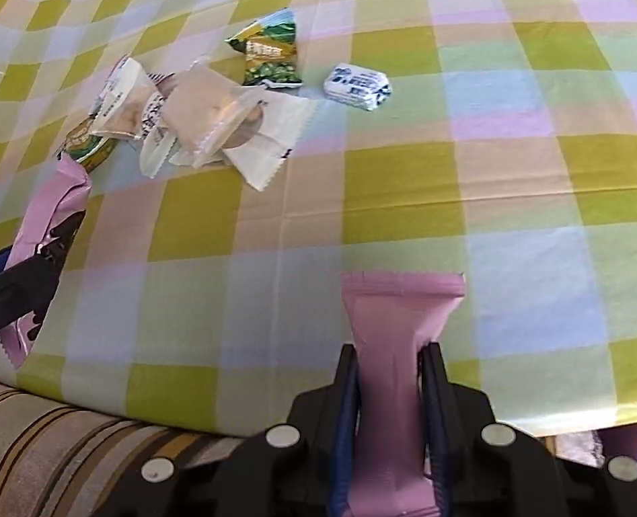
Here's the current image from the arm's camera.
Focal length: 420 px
Compute the norm of the vector from point x=122, y=197 to point x=368, y=177. [metres] Answer: 0.164
Q: distance between point x=146, y=294 and point x=292, y=319? [metres] Answer: 0.088
I'd like the distance from the camera to point x=368, y=177. [metres] Answer: 0.204
Find the real distance, not the image one, between point x=516, y=191 and point x=258, y=297. [metres] Answer: 0.132
Tell me the distance between the camera and point x=292, y=319. [metres] Answer: 0.183
I want to know how far point x=548, y=300 is from the camera. [metres] Answer: 0.153
